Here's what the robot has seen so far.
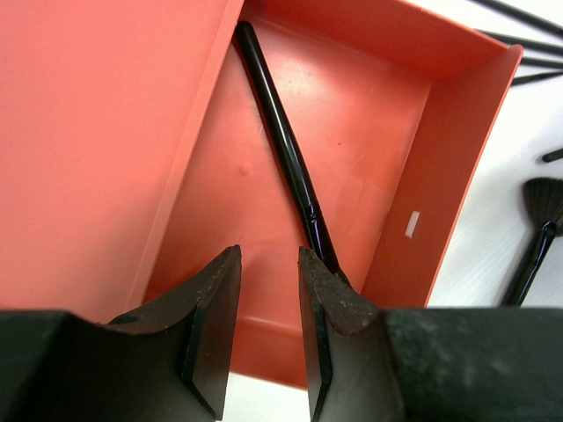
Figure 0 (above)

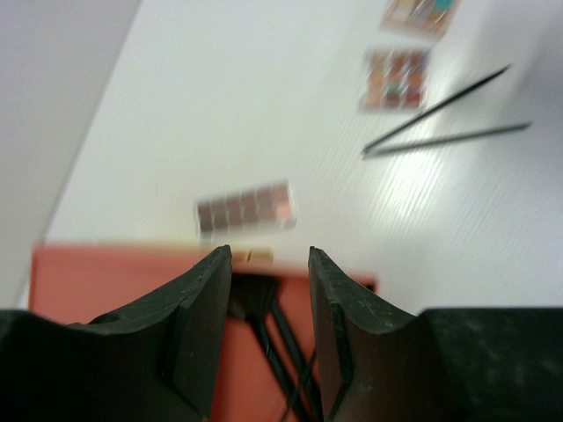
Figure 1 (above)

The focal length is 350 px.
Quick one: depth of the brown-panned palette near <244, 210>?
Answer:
About 42.6 centimetres
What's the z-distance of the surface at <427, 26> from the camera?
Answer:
About 37.5 centimetres
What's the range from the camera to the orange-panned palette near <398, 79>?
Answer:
About 38.0 centimetres
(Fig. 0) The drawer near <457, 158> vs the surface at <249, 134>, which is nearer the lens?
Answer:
The drawer near <457, 158>
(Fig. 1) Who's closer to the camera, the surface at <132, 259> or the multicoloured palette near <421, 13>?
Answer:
The surface at <132, 259>
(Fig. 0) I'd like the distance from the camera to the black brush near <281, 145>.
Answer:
About 19.5 centimetres
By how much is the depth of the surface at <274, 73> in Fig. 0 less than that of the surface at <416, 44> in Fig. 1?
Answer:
17.7 centimetres
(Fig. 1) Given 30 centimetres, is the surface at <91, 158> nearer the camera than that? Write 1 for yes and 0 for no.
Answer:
0
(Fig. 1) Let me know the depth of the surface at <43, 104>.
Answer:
About 44.9 centimetres
